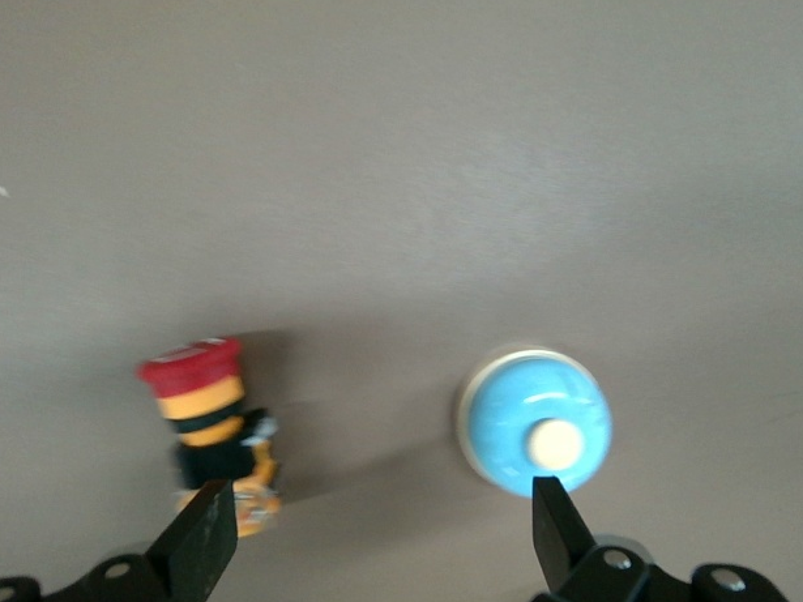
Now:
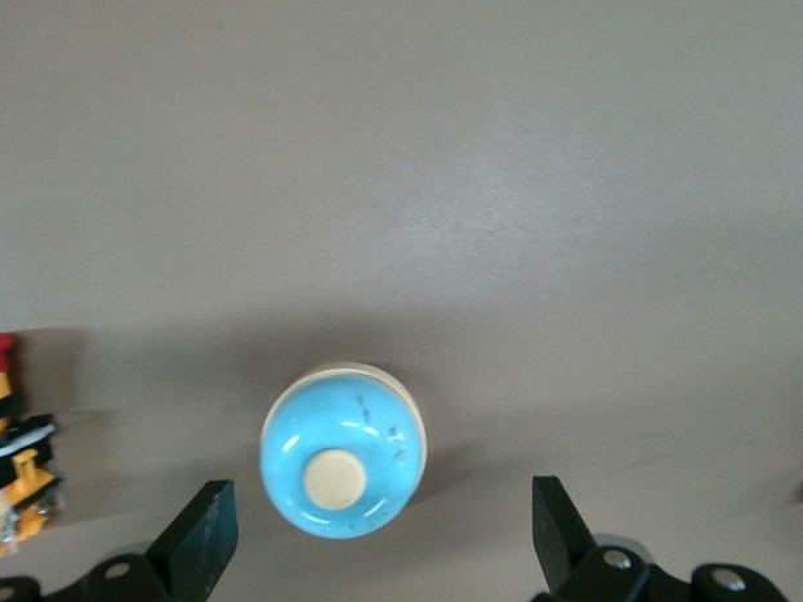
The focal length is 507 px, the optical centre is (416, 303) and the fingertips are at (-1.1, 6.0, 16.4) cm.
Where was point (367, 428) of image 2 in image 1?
[575, 399]
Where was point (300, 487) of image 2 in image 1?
[524, 453]
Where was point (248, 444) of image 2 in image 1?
[439, 425]
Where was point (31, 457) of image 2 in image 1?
[268, 446]
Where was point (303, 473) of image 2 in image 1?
[526, 441]
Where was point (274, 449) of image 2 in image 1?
[494, 424]
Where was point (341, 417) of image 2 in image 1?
[551, 392]
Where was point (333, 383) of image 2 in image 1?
[532, 363]
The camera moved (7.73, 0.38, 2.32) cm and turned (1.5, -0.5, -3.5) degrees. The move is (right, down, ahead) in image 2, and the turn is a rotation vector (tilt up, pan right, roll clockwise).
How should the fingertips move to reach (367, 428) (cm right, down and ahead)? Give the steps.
Same point in image 1: (575, 399)
Lens distortion: small
With the camera's turn undone = (575, 399) rotated by (-1.5, 0.5, 3.5) degrees = (574, 423)
Shift in x = 574 − 367 = 207 px
Pixels from centre = 574 − 416 = 158 px
Depth = (focal length × move right − pixels from centre × move ahead) / shift = (507 × 7.73 − 158 × 2.32) / 207 = (3919.11 − 366.56) / 207 = 3552.55 / 207 = 17.2 cm
Right of the camera = (x − centre x) × depth / focal length = (367 − 416) × 17.2 / 507 = -1.7 cm
Down from the camera = (y − centre y) × depth / focal length = (428 − 303) × 17.2 / 507 = 4.2 cm
Offset = (right, down, depth) − fingertips = (-1.7, 4.2, 17.2) − (-1.1, 6.0, 16.4) = (-0.6, -1.8, 0.8) cm
Between the fingers? maybe
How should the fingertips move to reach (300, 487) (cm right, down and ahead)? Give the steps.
Same point in image 1: (524, 453)
Lens distortion: small
With the camera's turn undone = (524, 453) rotated by (-1.5, 0.5, 3.5) degrees = (520, 474)
Shift in x = 520 − 300 = 220 px
Pixels from centre = 520 − 416 = 104 px
Depth = (focal length × move right − pixels from centre × move ahead) / shift = (507 × 7.73 − 104 × 2.32) / 220 = (3919.11 − 241.28) / 220 = 3677.83 / 220 = 16.7 cm
Right of the camera = (x − centre x) × depth / focal length = (300 − 416) × 16.7 / 507 = -3.8 cm
Down from the camera = (y − centre y) × depth / focal length = (487 − 303) × 16.7 / 507 = 6.1 cm
Offset = (right, down, depth) − fingertips = (-3.8, 6.1, 16.7) − (-1.1, 6.0, 16.4) = (-2.7, 0.1, 0.3) cm
Between the fingers? maybe
